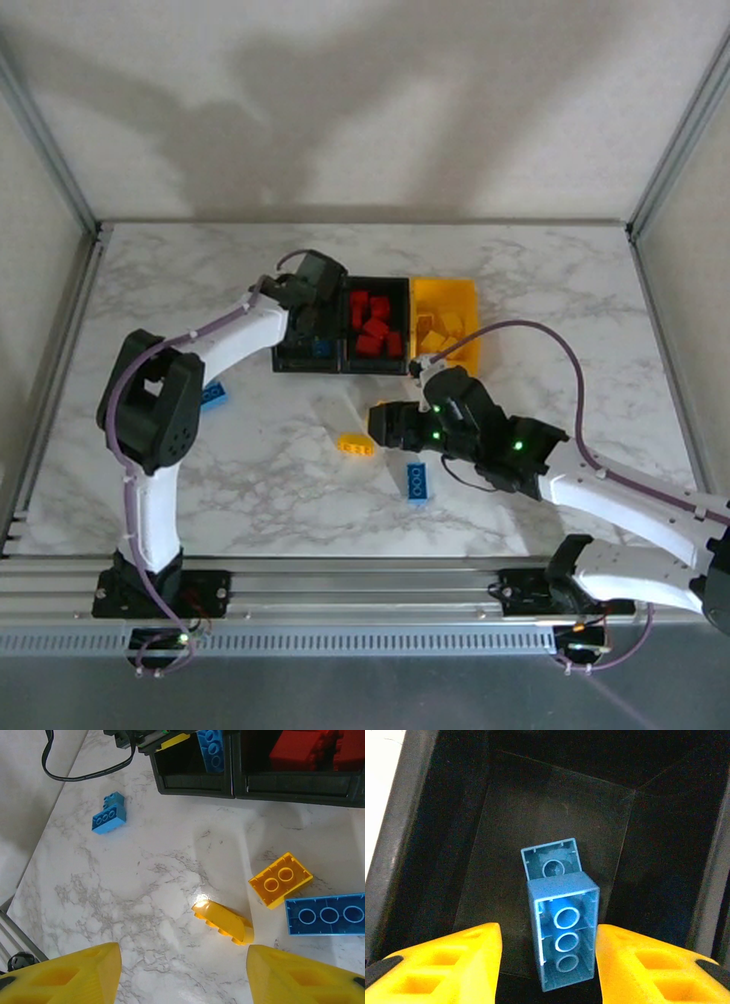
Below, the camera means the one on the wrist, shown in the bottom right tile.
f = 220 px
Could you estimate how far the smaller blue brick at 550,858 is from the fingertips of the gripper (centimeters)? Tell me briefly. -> It's 4.9 cm.
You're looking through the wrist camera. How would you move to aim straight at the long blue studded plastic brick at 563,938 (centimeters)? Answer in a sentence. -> Move 0.8 cm right and 2.1 cm down to align with the long blue studded plastic brick at 563,938.
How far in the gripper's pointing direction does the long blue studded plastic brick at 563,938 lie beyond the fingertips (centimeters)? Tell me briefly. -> 1.8 cm in the pointing direction.
